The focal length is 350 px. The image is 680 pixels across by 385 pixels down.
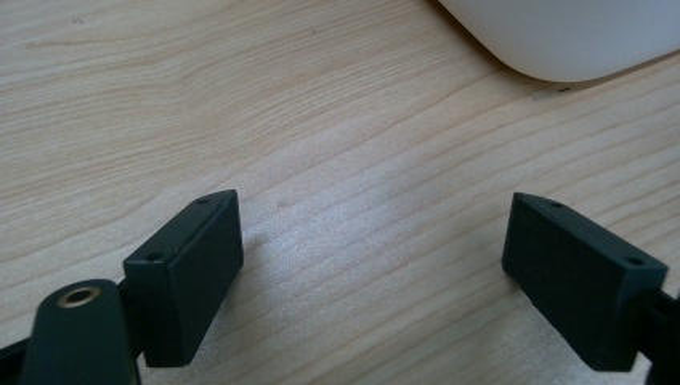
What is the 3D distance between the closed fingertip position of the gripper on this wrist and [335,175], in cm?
1.8

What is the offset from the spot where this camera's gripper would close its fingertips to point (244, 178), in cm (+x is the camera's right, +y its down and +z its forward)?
(-4.2, -1.2, 0.3)

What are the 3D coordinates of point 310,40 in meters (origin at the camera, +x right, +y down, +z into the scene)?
(-0.013, -0.064, 0.147)

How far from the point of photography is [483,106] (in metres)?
0.13

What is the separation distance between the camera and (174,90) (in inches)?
5.29

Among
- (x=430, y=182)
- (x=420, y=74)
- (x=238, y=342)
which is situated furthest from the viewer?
(x=420, y=74)

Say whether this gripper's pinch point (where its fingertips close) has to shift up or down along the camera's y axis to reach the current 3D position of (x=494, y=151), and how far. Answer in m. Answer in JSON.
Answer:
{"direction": "up", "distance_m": 0.022}

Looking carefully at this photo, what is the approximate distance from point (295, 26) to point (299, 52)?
16 millimetres

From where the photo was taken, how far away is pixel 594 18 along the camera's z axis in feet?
0.34

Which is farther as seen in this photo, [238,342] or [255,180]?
[255,180]

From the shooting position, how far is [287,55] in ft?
0.47

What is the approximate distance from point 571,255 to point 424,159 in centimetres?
6.1

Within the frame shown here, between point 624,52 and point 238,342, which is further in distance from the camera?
point 624,52

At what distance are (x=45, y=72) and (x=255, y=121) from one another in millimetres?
90

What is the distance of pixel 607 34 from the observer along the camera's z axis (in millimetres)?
108

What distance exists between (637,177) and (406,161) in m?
0.08

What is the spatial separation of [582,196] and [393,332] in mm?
78

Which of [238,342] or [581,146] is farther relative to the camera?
[581,146]

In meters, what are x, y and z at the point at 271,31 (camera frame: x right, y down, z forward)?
(-0.030, -0.070, 0.150)

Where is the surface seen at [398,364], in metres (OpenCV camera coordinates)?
(0.015, 0.045, 0.091)

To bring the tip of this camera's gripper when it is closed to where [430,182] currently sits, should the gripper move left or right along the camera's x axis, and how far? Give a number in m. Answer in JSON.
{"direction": "right", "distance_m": 0.021}

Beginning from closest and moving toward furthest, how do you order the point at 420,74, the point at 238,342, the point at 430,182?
1. the point at 238,342
2. the point at 430,182
3. the point at 420,74

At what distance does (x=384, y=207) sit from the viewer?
4.41 inches

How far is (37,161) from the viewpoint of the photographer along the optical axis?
0.390 ft

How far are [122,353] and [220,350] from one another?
51mm

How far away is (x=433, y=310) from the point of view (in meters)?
0.10

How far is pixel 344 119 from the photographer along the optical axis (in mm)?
128
